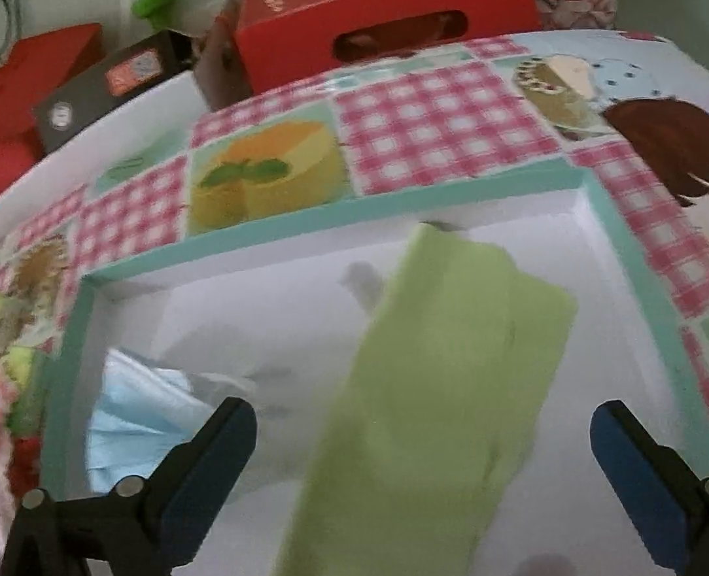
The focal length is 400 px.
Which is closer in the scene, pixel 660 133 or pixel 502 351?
pixel 502 351

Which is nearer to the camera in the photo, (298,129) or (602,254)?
(602,254)

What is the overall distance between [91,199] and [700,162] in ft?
1.552

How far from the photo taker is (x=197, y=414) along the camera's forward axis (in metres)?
0.147

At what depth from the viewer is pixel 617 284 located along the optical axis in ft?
0.492

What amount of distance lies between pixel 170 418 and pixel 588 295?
0.621 ft

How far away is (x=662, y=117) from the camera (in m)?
0.196

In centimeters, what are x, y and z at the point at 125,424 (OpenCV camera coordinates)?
(-10.5, 6.0, 15.1)

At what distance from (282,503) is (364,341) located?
0.077 m

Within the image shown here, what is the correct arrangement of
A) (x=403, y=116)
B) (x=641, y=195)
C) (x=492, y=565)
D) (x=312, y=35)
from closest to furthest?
(x=492, y=565) → (x=641, y=195) → (x=403, y=116) → (x=312, y=35)

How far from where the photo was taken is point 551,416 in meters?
0.136

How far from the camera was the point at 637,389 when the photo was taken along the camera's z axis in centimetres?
13.0

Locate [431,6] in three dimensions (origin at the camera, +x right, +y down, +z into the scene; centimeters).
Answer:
(6.8, -29.5, 34.0)

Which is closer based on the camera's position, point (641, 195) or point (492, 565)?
point (492, 565)

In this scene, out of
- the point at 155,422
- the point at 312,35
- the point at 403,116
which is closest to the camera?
the point at 155,422

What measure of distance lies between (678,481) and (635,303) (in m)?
0.103

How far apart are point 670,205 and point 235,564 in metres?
0.281

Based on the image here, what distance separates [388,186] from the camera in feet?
0.723

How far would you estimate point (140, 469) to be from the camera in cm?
13.7

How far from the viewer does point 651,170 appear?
18.3cm

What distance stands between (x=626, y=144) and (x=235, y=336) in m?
0.254

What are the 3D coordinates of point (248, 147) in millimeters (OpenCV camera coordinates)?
(-80, -100, 273)

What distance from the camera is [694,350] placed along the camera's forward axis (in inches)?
5.06
